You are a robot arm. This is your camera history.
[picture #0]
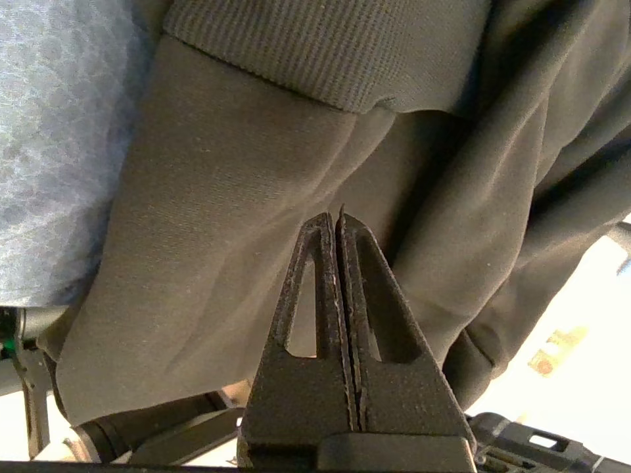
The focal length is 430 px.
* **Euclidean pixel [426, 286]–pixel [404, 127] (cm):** 7.9
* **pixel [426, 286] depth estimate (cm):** 21.6
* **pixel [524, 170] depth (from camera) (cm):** 19.0
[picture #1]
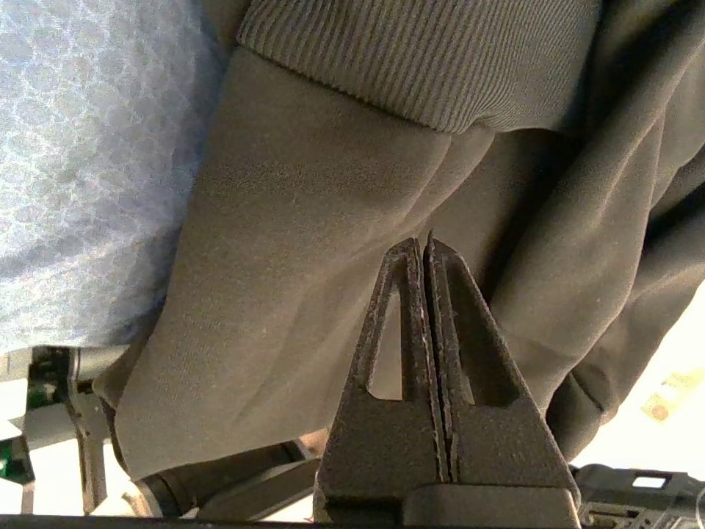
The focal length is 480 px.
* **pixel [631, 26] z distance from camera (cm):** 14.8
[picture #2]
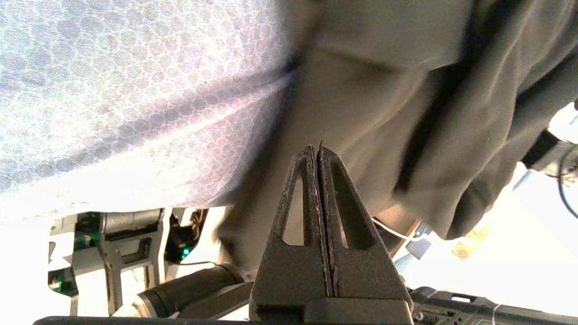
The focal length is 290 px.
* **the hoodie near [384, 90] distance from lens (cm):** 18.3
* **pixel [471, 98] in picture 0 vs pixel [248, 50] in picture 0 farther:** pixel [471, 98] in picture 0
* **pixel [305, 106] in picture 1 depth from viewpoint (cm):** 13.1
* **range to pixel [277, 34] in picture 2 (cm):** 17.0
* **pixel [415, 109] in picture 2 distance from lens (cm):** 22.2
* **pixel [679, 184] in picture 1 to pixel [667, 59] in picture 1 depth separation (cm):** 11.3
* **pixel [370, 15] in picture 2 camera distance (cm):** 17.0
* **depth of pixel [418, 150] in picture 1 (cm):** 13.6
